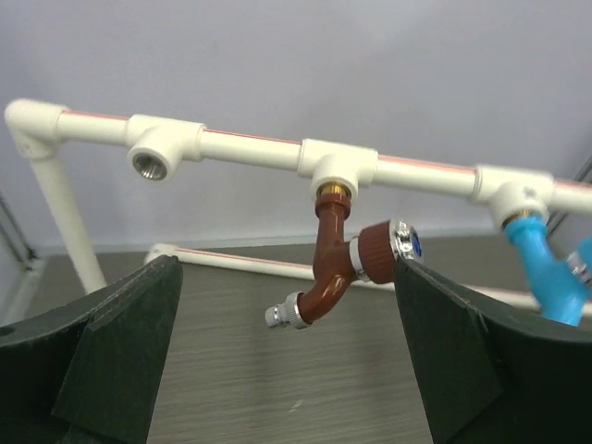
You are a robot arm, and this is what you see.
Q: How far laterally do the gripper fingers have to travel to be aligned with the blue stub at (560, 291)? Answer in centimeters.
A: Right 17.2 cm.
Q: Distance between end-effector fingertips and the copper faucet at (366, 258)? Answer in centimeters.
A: 8.1 cm.
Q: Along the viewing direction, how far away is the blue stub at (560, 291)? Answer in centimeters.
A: 22.9 cm.
